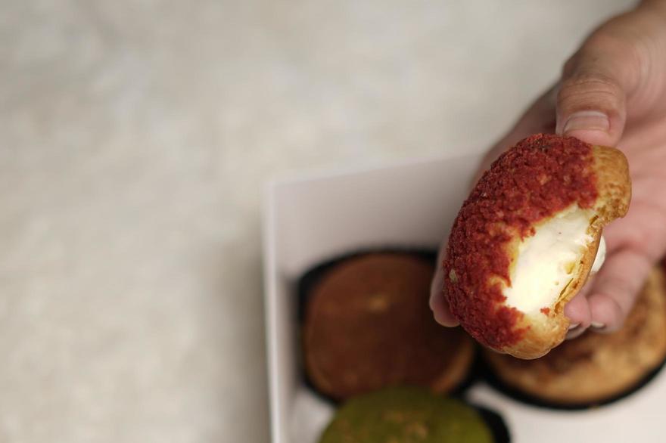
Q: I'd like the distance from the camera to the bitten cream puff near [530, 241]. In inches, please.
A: 19.6 in.
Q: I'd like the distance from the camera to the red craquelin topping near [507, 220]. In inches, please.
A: 19.5 in.
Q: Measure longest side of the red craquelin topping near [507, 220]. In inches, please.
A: 2.5 in.
